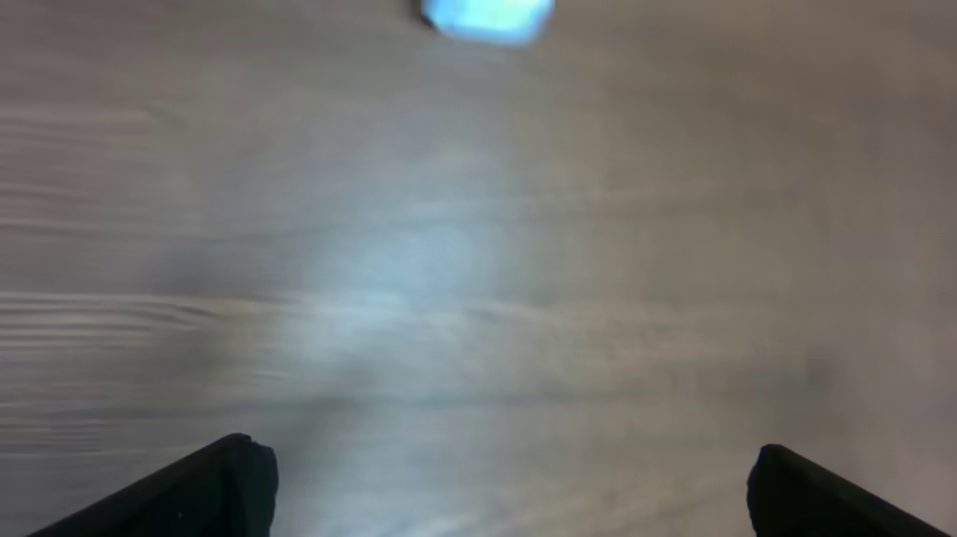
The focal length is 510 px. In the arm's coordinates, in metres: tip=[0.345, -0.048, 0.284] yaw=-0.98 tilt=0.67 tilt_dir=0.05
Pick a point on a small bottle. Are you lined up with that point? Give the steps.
Small bottle: pixel (506, 22)
Spot straight below the gripper: (347, 372)
Gap right in the picture ≈ 0.112 m
Gap up in the picture ≈ 0.281 m
Picture right, in the arm's axes = (cos(yaw), sin(yaw)) = (cos(-0.98), sin(-0.98)) = (0.557, -0.830)
Picture up, in the arm's axes = (-sin(yaw), cos(yaw)) = (0.830, 0.557)
Move = gap right · picture right + gap up · picture up = 0.112 · (0.557, -0.830) + 0.281 · (0.830, 0.557) = (0.296, 0.064) m
New position = tip + move = (0.345, -0.048) + (0.296, 0.064) = (0.641, 0.016) m
Distance to move = √(0.296² + 0.064²) = 0.303 m
Lined up (within 0.02 m)? 0.303 ≥ 0.02, so no
